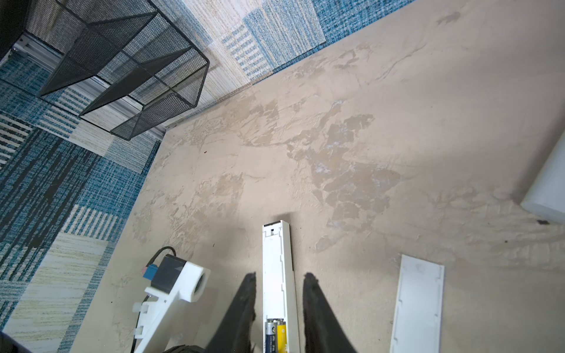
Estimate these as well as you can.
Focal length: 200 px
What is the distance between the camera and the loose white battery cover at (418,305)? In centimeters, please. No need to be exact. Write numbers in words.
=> Sixteen centimetres.
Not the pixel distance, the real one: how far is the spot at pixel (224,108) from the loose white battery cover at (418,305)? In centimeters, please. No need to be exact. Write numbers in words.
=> Forty-nine centimetres.
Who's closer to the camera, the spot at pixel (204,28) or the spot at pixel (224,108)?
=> The spot at pixel (204,28).
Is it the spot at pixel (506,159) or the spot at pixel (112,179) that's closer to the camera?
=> The spot at pixel (506,159).
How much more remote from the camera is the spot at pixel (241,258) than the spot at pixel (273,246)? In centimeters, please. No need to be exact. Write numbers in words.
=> Five centimetres.
